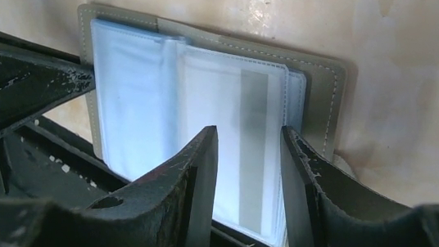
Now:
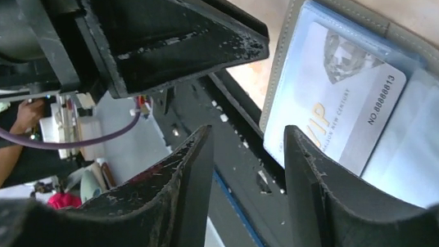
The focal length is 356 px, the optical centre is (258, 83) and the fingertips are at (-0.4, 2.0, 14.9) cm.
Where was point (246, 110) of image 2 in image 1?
[83, 150]
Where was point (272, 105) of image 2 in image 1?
[100, 132]
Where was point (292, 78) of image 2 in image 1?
[108, 95]
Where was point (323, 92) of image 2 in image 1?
[132, 97]
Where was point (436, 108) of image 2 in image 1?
[207, 72]
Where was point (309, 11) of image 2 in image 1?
[97, 28]
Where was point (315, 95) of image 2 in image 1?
[128, 102]
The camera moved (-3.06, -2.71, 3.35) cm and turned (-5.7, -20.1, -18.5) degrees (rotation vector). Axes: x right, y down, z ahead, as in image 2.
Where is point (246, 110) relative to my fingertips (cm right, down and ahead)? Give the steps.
Same point in image 1: (83, 150)
Lens distortion: small
With the camera's turn undone = (83, 150) rotated by (5.7, 20.1, 18.5) degrees = (214, 76)
Disparity in y = 76 - 110 = -34 px
Pixels from centre = 76 - 83 = -7 px
Depth = (focal length * move down - pixels from centre * move ahead) / disparity = (356 * (-2.71) - (-7) * 3.35) / (-34) = (-964.76 - (-23.45)) / (-34) = -941.31 / (-34) = 27.7 cm
Right of the camera = (x - centre x) * depth / focal length = (246 - 258) * 27.7 / 356 = -0.9 cm
Down from the camera = (y - centre y) * depth / focal length = (110 - 83) * 27.7 / 356 = 2.1 cm
From the fingertips = (right, down, depth) - fingertips = (-0.9, 2.1, 27.7) - (-0.4, 2.0, 14.9) = (-0.5, 0.1, 12.8) cm
Between the fingers? no
